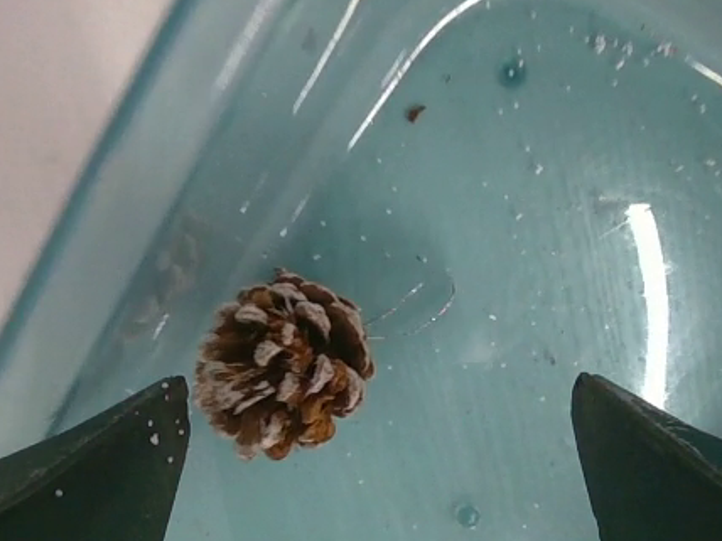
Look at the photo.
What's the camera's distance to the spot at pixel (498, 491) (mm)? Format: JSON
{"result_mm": 203}
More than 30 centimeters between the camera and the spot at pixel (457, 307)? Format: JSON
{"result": false}
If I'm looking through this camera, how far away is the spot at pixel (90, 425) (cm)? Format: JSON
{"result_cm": 11.2}
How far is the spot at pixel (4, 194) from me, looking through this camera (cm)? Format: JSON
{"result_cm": 17.5}
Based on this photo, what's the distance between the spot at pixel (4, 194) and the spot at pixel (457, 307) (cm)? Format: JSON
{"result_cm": 12.5}
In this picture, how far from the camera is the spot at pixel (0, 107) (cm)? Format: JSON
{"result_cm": 17.1}
